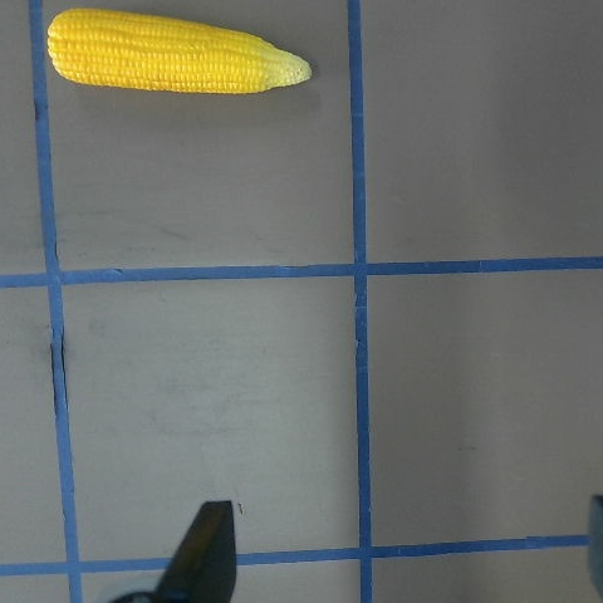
Question: Figure out if the end effector must move up or down in its own image frame to point at the corn at 171,69. Return JSON.
Answer: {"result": "up"}

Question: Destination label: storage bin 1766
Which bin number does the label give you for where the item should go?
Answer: 1766

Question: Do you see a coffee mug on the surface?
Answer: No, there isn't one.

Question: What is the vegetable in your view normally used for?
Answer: Cooking and eating

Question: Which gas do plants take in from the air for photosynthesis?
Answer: Carbon dioxide

Question: How far is the corn at 171,69 in front of your fingers, counting only the direction they point in inches? Return JSON.
Answer: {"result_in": 10.5}

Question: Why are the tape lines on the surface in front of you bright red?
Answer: They aren't red; they're blue.

